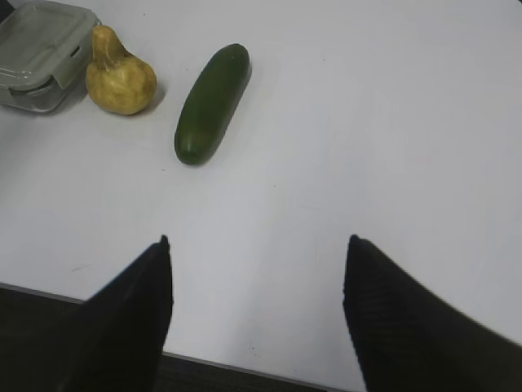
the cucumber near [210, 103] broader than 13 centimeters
No.
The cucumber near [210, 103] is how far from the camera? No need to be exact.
~16 inches.
